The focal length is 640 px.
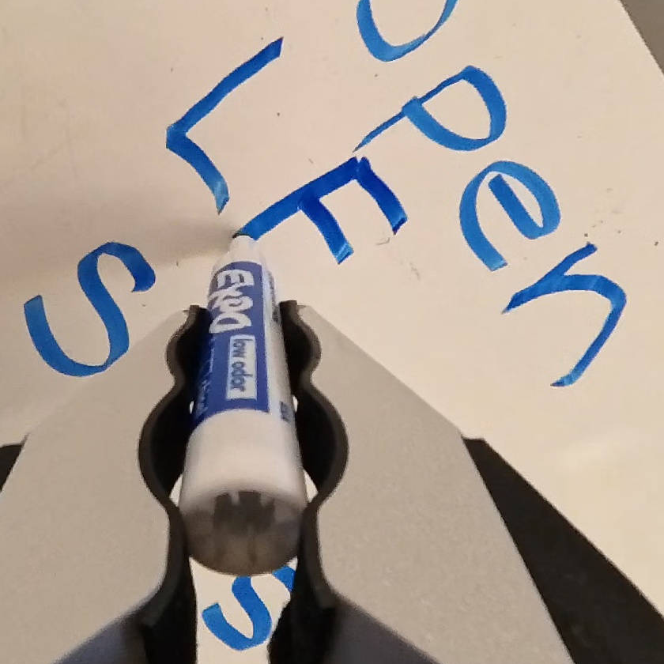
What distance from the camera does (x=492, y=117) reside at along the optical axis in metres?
0.21

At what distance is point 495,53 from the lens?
20.6 cm

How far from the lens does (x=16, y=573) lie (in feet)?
0.23

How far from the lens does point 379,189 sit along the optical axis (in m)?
0.20

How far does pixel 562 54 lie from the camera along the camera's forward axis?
21.0cm

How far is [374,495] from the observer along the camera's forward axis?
86 mm

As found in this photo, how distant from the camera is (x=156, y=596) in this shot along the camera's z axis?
0.07 metres
